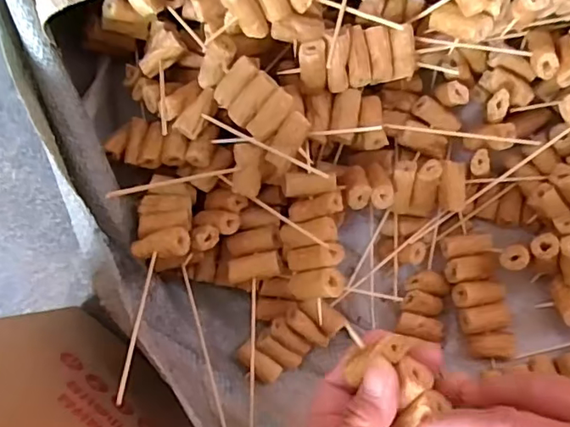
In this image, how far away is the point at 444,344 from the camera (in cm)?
45.2

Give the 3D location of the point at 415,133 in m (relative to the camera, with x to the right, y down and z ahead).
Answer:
(0.101, -0.062, 0.430)

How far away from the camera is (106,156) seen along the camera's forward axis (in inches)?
17.18

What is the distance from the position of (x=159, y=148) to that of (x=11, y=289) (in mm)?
221

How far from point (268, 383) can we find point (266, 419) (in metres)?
0.056

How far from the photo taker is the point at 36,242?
514 mm

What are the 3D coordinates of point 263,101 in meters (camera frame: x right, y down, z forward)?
(-0.015, -0.077, 0.379)

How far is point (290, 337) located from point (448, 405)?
0.183 meters

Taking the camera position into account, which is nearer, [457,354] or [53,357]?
[53,357]

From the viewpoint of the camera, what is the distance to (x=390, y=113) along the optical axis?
17.49 inches

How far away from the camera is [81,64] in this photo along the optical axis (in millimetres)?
469

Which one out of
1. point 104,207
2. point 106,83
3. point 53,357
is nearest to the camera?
point 53,357

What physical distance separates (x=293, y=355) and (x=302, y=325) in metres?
0.032

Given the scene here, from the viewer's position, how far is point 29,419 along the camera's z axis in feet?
0.987

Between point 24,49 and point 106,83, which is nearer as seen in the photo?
point 24,49

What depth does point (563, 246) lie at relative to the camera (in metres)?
0.396

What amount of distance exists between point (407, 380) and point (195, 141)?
9.13 inches

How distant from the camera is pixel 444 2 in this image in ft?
1.237

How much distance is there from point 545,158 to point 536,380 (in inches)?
9.15

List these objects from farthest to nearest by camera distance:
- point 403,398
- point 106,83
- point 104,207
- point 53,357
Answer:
point 106,83 > point 104,207 > point 53,357 > point 403,398

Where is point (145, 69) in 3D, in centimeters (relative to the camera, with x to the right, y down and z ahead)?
(-10.7, -11.1, 42.6)

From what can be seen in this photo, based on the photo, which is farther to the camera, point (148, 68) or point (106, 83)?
point (106, 83)

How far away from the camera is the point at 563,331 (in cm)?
43.0
